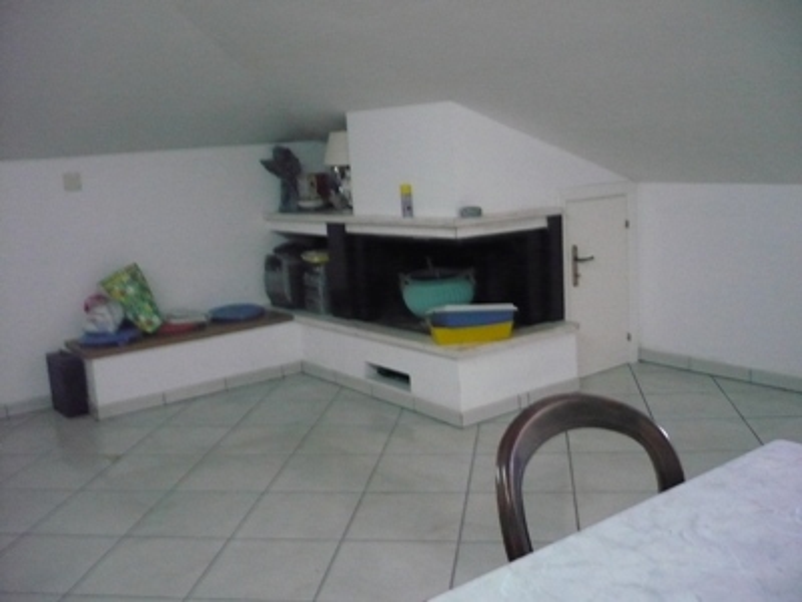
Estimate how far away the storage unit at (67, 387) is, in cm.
478.3
